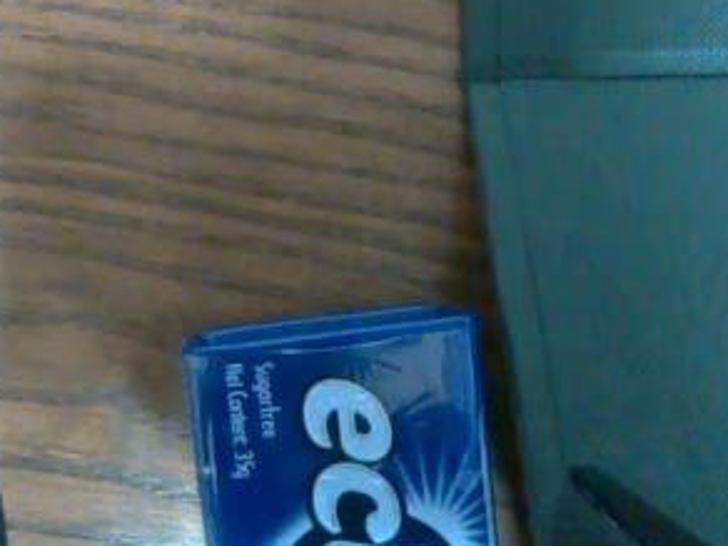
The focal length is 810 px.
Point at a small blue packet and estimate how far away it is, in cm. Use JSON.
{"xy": [337, 400], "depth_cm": 10.2}
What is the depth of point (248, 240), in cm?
12.4
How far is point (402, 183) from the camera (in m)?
0.125
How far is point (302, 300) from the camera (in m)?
0.125
